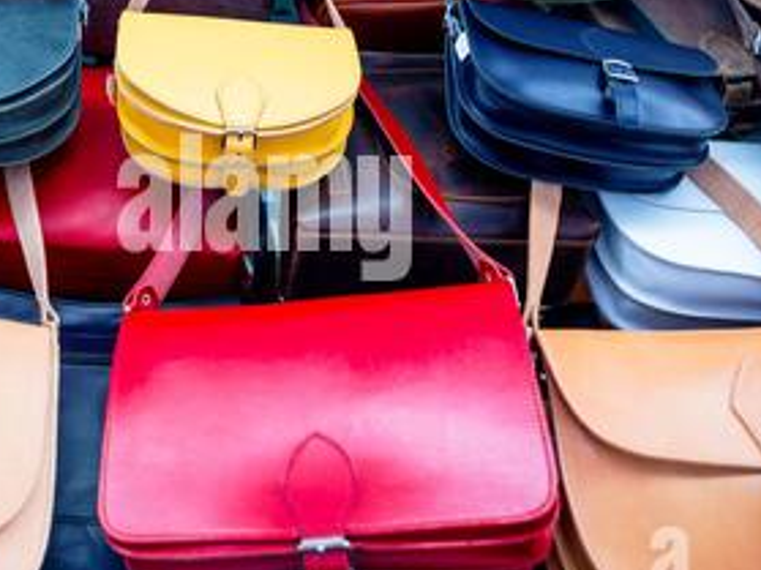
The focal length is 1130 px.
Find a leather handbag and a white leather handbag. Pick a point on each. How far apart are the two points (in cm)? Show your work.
Leather handbag: at (328, 437), depth ≈ 73.5 cm
White leather handbag: at (702, 252), depth ≈ 88.7 cm
Gap in the image plane ≈ 32.4 cm
Depth gap = 88.7 − 73.5 = 15.2 cm
Straight-line distance = √(gap in the image plane² + depth gap²) = √(32.4² + 15.2²) = 35.8 cm
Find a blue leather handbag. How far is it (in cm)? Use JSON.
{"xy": [576, 99], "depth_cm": 86.8}
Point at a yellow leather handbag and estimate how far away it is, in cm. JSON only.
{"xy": [230, 88], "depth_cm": 84.0}
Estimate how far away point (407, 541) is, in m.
0.715
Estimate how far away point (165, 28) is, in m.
0.895
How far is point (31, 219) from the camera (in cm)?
89.3
